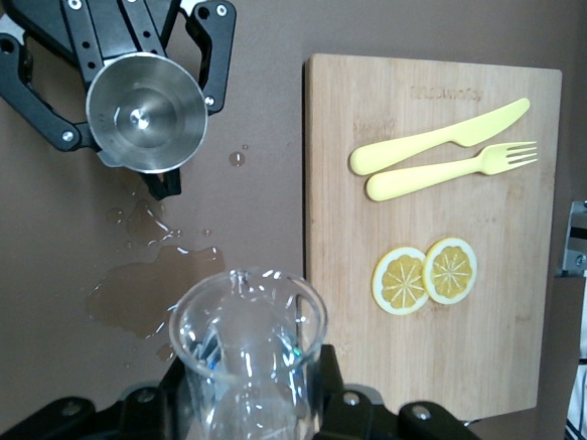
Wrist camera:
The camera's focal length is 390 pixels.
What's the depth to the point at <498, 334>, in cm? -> roughly 36.9 cm
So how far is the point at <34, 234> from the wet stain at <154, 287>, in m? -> roughly 0.091 m
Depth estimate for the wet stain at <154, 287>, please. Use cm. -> roughly 29.8 cm
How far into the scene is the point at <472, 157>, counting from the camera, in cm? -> roughly 33.5 cm
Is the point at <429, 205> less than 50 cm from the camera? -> yes
